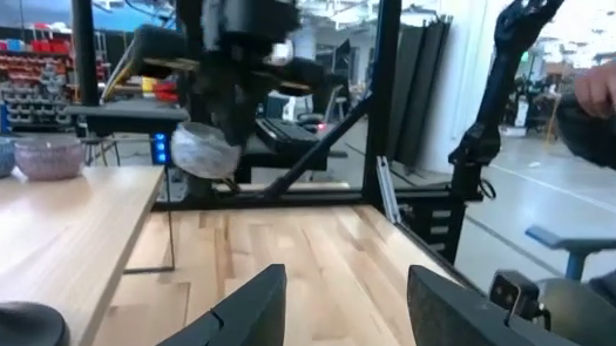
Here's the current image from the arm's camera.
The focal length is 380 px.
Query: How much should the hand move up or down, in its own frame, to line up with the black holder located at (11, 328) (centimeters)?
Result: Down: 4.2 centimeters.
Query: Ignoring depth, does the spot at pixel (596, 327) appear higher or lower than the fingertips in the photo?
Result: Lower.
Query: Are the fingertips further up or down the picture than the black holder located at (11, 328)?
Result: Up.
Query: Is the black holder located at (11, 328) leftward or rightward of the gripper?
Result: Left.
